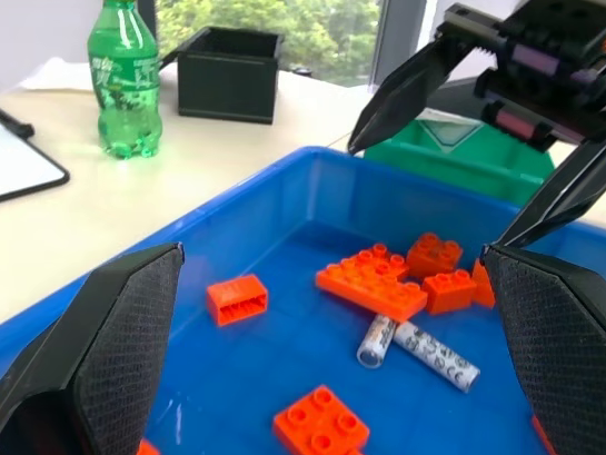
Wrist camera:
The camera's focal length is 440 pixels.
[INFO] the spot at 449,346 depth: 248 mm.
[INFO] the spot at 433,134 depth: 405 mm.
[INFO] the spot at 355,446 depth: 181 mm.
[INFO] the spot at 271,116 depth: 555 mm.
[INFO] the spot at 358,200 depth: 330 mm.
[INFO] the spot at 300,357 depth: 228 mm.
